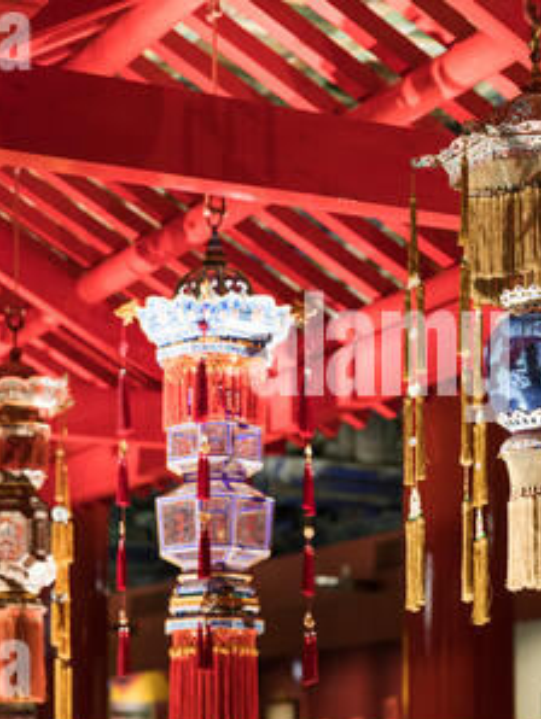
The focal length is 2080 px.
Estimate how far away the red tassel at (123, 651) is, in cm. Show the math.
Edge pixels: (123, 619), (122, 677)
Physical span ≈ 18.8 cm
Span in the image = √((123 - 122)² + (677 - 619)²) = 58 px
Depth = focal length · physical span / span in the image = 2080 · 18.8 / 58 = 674.2 cm
